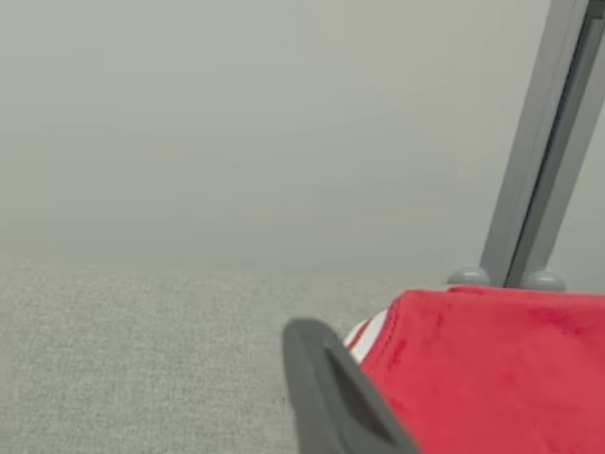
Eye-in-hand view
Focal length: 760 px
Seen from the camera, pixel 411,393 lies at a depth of 29.9cm.
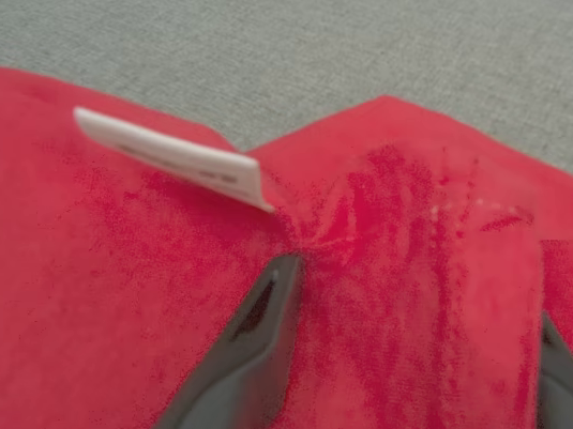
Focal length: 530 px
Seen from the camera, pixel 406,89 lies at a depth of 18.7cm.
